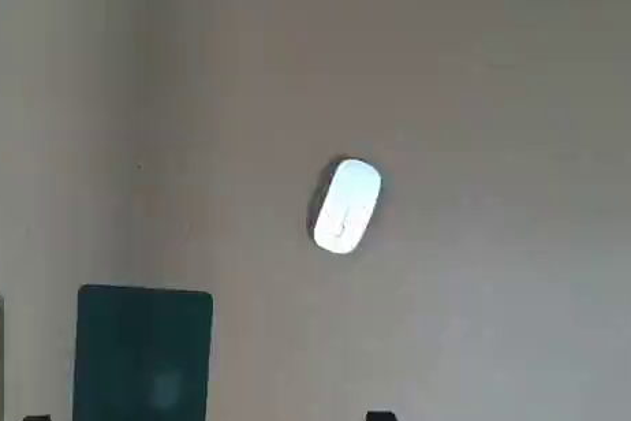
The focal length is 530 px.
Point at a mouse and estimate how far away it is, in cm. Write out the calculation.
Position in the image: (353, 193)
Opposite edges: (328, 250), (365, 162)
Size in pixels = √((365 - 328)² + (250 - 162)²) = 95 px
Physical size ≈ 11.3 cm
Distance = focal length × physical size / size in pixels = 530 × 11.3 / 95 = 63.0 cm
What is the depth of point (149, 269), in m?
0.640
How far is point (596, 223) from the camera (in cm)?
65.1
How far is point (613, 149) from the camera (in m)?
0.646
